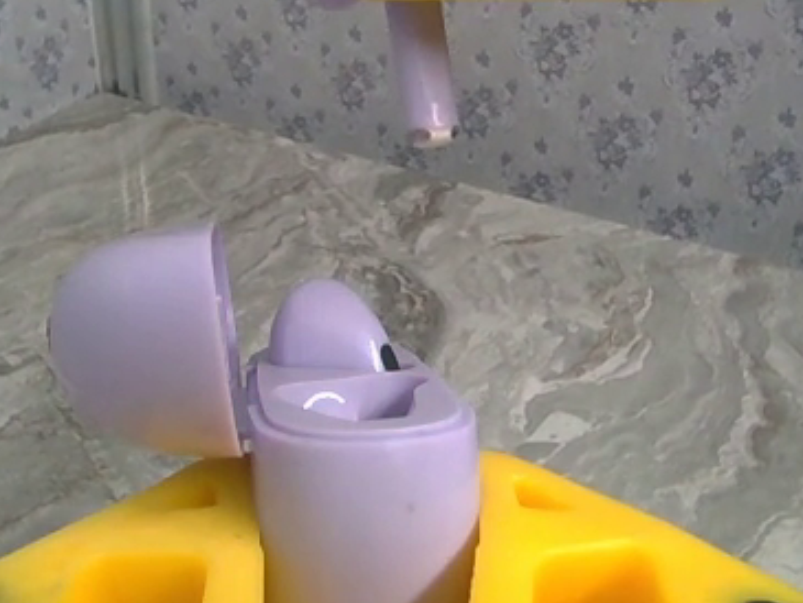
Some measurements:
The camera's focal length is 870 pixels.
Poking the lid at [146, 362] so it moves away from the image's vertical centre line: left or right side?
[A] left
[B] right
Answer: [B] right
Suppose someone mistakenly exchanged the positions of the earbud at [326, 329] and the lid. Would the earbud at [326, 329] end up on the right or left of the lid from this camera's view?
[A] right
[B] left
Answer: [B] left
